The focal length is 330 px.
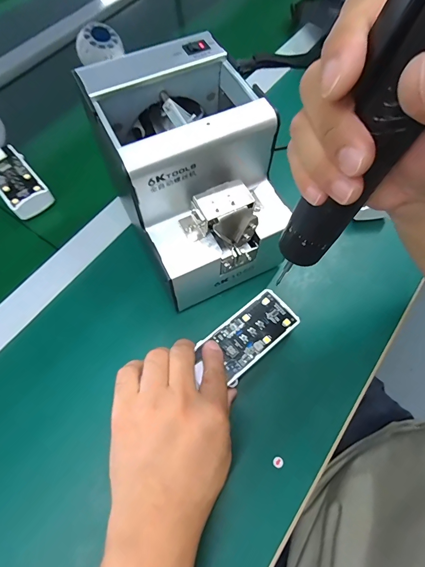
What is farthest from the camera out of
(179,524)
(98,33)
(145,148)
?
(98,33)

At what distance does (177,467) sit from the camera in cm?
20.4

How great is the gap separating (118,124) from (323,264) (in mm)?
245

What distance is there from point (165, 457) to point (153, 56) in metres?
0.306

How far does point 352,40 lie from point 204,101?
208mm

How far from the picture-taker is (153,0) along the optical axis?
1026 mm

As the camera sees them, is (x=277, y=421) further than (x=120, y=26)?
No

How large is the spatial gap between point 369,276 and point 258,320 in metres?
0.137

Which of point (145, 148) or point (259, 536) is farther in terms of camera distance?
point (259, 536)

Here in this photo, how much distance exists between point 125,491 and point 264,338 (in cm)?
16.0

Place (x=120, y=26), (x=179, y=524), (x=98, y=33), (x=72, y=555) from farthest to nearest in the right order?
(x=120, y=26) > (x=98, y=33) > (x=72, y=555) > (x=179, y=524)

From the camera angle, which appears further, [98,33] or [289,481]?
[98,33]

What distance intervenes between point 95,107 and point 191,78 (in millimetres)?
88

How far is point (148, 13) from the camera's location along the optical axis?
105.6 cm

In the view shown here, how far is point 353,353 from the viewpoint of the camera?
1.028 ft

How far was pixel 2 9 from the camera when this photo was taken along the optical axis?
2.416 feet

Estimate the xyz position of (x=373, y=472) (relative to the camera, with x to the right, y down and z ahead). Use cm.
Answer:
(16.7, 19.6, 34.5)

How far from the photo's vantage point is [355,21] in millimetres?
128

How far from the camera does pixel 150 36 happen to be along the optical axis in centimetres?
110.7

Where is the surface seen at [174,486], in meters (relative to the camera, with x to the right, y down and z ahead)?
(-0.023, 0.123, 0.201)

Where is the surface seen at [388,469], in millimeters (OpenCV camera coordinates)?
(176, 186, 332)

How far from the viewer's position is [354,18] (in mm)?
129

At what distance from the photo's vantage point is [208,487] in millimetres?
206
